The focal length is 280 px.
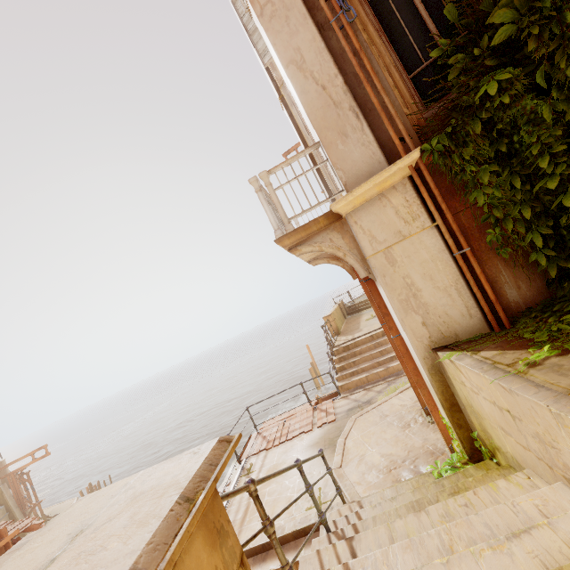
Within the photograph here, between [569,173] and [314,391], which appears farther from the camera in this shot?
[314,391]

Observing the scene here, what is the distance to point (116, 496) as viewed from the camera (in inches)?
47.8

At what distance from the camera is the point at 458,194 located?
11.7 ft

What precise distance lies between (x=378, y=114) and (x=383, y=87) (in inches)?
13.1

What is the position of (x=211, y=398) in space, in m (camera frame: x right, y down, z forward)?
(-16.44, 25.41, 63.78)

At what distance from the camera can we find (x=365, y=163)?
13.5ft

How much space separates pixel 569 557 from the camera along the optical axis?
1.58m

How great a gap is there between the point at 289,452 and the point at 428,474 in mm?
4751

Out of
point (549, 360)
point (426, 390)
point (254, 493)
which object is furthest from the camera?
point (426, 390)

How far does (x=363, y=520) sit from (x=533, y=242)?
370cm

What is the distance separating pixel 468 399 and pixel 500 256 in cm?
179

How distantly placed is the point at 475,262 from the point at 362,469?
4.49 m

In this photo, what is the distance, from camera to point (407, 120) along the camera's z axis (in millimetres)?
3918

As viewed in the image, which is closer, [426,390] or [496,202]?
[496,202]

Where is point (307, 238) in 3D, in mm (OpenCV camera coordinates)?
(367, -755, 4602)

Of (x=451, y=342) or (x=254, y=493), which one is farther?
(x=451, y=342)

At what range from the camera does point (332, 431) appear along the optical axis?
314 inches

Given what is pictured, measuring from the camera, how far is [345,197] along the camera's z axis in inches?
160

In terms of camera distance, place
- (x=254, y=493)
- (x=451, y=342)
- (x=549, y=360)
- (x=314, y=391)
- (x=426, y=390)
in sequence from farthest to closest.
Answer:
(x=314, y=391) → (x=426, y=390) → (x=451, y=342) → (x=549, y=360) → (x=254, y=493)

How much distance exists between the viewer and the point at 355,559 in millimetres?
2377

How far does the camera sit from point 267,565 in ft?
15.9

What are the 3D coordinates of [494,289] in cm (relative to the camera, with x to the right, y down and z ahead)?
(265, 5, 360)

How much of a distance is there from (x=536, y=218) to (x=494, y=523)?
2.96m
